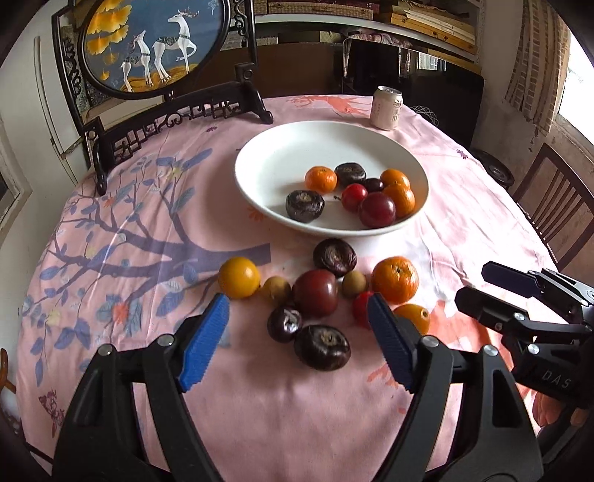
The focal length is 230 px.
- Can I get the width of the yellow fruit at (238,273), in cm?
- 4 cm.
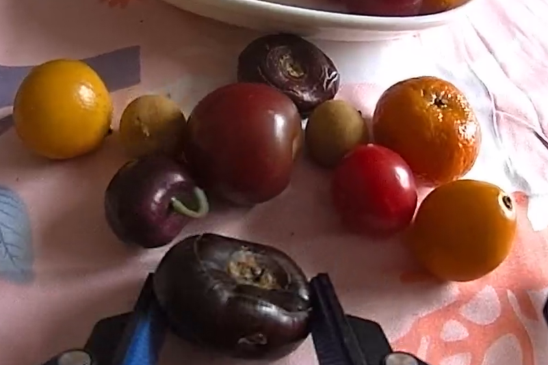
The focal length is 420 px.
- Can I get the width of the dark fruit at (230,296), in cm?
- 4 cm.
